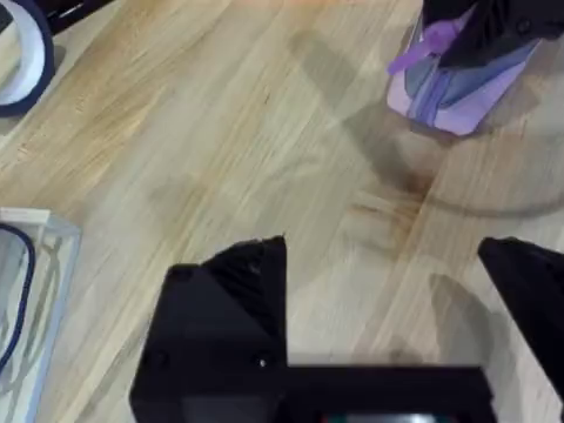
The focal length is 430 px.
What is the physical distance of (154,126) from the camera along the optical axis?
13.76 inches

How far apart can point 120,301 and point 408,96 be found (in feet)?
0.840

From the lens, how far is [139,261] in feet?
1.011

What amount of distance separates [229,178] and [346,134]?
96 millimetres

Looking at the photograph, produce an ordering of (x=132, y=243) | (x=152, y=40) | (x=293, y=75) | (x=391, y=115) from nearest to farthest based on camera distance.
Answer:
1. (x=132, y=243)
2. (x=391, y=115)
3. (x=293, y=75)
4. (x=152, y=40)

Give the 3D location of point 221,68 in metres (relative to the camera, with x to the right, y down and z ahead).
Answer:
(-0.051, -0.121, 0.365)

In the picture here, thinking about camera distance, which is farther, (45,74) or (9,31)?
(9,31)

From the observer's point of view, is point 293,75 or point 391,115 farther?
point 293,75

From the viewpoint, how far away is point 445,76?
0.279 meters

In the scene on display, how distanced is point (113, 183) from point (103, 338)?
4.58 inches

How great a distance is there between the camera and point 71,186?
0.335 m

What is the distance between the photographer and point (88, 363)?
0.285 m

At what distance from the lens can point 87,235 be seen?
0.319m

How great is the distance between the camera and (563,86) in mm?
332

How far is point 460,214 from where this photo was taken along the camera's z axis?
11.86 inches

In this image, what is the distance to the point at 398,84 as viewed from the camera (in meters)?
0.335

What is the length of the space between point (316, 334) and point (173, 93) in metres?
0.227

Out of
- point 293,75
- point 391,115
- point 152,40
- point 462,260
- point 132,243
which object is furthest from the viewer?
point 152,40

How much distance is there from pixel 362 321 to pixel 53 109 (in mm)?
303

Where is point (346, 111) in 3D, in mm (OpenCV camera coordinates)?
(51, -80, 340)

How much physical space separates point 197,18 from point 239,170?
16.1 centimetres

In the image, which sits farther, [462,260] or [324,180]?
[324,180]

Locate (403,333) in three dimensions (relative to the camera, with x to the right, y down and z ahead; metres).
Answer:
(0.079, 0.079, 0.275)
